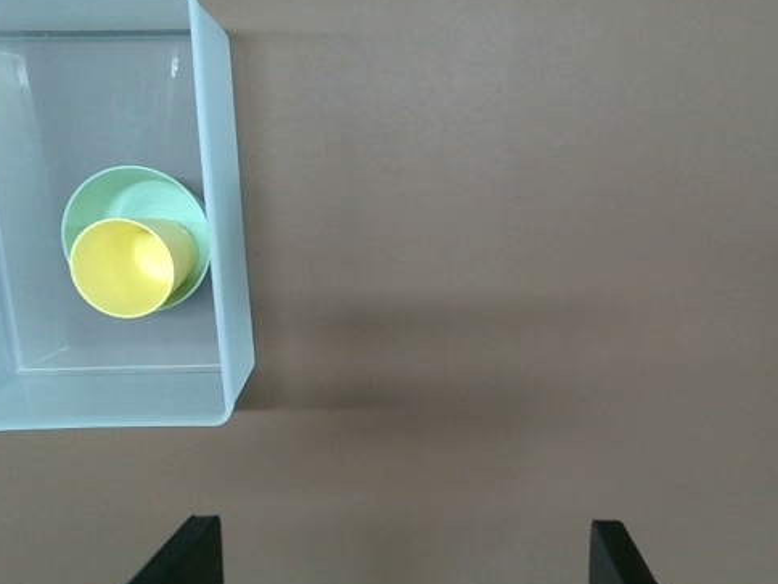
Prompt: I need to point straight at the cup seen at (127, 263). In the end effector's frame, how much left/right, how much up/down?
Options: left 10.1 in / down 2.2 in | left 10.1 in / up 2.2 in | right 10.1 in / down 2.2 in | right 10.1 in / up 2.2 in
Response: left 10.1 in / up 2.2 in

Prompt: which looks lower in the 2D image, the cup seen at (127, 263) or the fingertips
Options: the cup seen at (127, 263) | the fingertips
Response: the fingertips

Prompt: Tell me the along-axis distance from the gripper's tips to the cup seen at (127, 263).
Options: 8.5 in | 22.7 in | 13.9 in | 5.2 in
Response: 13.9 in

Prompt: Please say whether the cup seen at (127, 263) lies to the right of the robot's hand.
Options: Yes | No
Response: No

